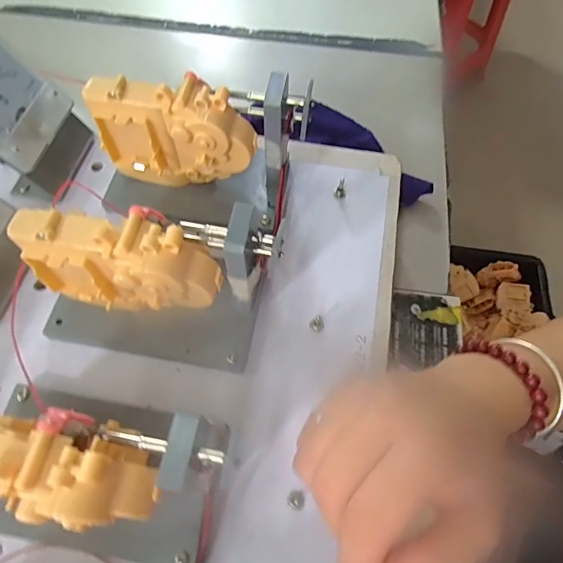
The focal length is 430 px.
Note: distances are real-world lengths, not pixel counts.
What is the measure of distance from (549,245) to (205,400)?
1662 mm

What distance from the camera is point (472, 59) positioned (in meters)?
1.454

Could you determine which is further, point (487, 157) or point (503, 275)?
point (487, 157)

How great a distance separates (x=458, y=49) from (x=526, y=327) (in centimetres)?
103.6

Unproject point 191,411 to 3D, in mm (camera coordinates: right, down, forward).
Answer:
(-50, 73, 241)

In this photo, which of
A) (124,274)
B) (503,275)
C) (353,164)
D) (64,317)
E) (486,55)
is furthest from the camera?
(486,55)

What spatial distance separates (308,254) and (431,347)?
0.128 metres

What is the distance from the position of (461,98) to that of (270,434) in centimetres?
162.4

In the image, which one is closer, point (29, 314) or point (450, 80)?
point (29, 314)

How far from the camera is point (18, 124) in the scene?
27.8 cm

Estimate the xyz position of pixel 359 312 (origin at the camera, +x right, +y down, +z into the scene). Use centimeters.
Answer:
(4.9, 1.9, 27.1)

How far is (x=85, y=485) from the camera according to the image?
0.495 ft

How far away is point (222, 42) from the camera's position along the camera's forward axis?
49.3 cm

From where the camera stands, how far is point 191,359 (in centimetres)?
25.6

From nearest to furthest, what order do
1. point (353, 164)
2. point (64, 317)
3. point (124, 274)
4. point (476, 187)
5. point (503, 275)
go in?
point (124, 274) < point (64, 317) < point (353, 164) < point (503, 275) < point (476, 187)

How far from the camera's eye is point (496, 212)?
159.8 centimetres

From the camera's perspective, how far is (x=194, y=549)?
0.680 feet

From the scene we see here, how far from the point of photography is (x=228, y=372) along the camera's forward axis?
25.2 cm

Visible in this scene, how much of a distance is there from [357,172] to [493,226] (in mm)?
1485

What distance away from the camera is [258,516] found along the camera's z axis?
218mm

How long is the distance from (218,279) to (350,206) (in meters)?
0.130

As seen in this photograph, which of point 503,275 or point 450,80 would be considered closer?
point 503,275

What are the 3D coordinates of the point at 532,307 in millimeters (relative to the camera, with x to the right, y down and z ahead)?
(552, 57, 946)
